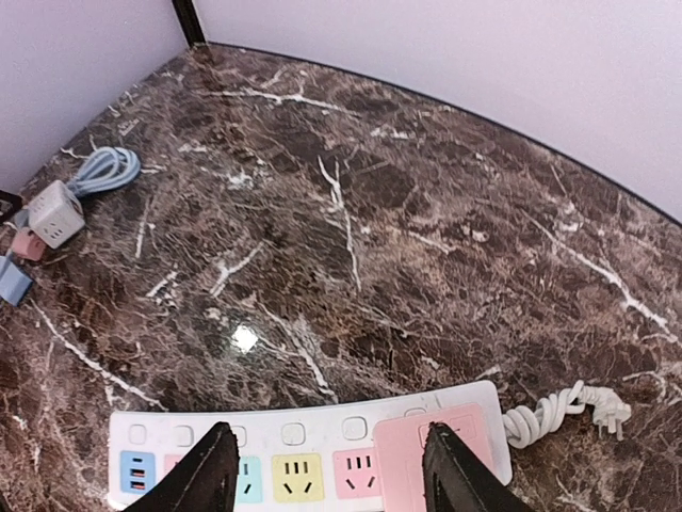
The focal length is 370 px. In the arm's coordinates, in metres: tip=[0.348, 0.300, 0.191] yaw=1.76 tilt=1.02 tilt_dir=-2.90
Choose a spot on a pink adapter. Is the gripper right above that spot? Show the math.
Pink adapter: pixel (399, 437)
Spot straight below the gripper: (353, 455)
Gap right in the image ≈ 0.026 m
Gap up in the image ≈ 0.007 m
Image right, in the arm's axes = (cos(yaw), sin(yaw)) = (cos(1.76), sin(1.76)) = (-0.188, 0.982)
Image up, in the arm's axes = (-sin(yaw), cos(yaw)) = (-0.982, -0.188)
Move = gap right × image right + gap up × image up = 0.026 × (-0.188, 0.982) + 0.007 × (-0.982, -0.188) = (-0.012, 0.024) m
Target = tip + move = (0.348, 0.300) + (-0.012, 0.024) = (0.336, 0.324) m
Distance to move = √((-0.012)² + 0.024²) = 0.027 m
Lined up (within 0.02 m)? 0.027 ≥ 0.02, so no
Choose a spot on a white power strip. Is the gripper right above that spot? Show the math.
White power strip: pixel (311, 437)
Spot straight below the gripper: (353, 455)
Gap right in the image ≈ -0.028 m
Gap up in the image ≈ 0.013 m
Image right, in the arm's axes = (cos(yaw), sin(yaw)) = (cos(1.76), sin(1.76)) = (-0.188, 0.982)
Image up, in the arm's axes = (-sin(yaw), cos(yaw)) = (-0.982, -0.188)
Move = gap right × image right + gap up × image up = -0.028 × (-0.188, 0.982) + 0.013 × (-0.982, -0.188) = (-0.008, -0.030) m
Target = tip + move = (0.348, 0.300) + (-0.008, -0.030) = (0.340, 0.270) m
Distance to move = √((-0.008)² + (-0.030)²) = 0.031 m
Lined up (within 0.02 m)? 0.031 ≥ 0.02, so no
